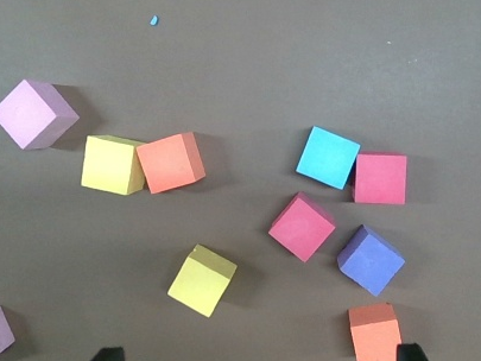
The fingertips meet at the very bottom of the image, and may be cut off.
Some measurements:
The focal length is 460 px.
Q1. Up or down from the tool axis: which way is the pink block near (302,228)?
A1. down

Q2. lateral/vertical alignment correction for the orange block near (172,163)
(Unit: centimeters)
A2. left by 13.1 cm and up by 3.8 cm

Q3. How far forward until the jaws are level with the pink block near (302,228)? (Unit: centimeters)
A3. 39.5 cm

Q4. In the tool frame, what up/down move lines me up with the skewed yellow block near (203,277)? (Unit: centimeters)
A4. down by 10.6 cm

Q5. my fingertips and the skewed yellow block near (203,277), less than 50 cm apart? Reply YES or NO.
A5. YES

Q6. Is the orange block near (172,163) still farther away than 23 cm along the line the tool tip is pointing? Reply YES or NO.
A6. YES

